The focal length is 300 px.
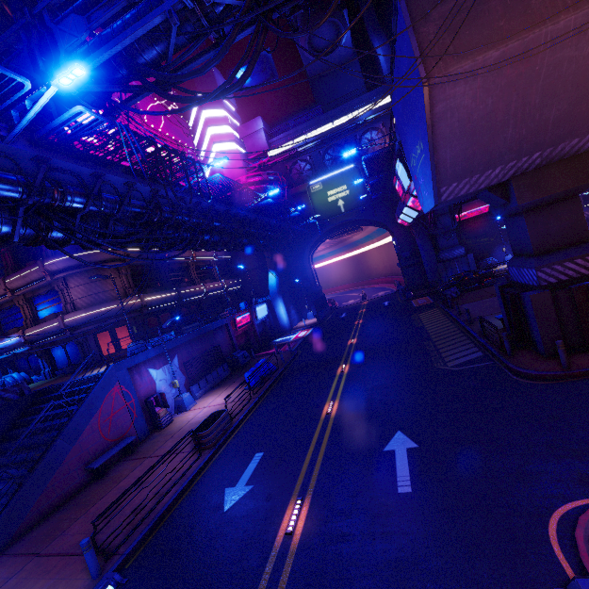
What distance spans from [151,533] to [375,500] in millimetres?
7191

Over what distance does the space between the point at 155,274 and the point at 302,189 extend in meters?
23.2

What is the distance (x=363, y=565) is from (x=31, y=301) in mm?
32037

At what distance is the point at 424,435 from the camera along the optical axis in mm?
10103

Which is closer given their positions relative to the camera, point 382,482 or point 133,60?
point 382,482

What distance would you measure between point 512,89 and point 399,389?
1206 cm

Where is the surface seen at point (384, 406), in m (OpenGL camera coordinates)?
(3.87, -4.80, -12.84)

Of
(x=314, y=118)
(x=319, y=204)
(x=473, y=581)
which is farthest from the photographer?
(x=314, y=118)

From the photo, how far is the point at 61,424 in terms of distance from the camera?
15188 mm

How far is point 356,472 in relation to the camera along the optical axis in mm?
9377

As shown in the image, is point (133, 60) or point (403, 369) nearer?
point (133, 60)

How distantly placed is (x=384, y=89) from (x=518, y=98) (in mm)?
38631

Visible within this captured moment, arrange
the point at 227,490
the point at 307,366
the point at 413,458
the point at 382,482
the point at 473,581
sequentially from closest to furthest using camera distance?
the point at 473,581 < the point at 382,482 < the point at 413,458 < the point at 227,490 < the point at 307,366

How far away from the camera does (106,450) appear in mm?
15233

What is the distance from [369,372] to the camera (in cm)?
1711

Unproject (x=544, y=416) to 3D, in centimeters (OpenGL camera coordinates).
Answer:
(770, -375, -924)

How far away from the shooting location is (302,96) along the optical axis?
50035 mm

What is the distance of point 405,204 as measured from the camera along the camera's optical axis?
2524 centimetres

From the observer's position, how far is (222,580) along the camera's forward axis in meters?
7.15

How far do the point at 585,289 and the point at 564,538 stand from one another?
9728mm

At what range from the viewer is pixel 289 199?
42.9 metres

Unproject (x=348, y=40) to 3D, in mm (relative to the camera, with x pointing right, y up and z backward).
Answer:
(7782, 36681, -43806)

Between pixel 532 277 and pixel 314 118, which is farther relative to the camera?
pixel 314 118
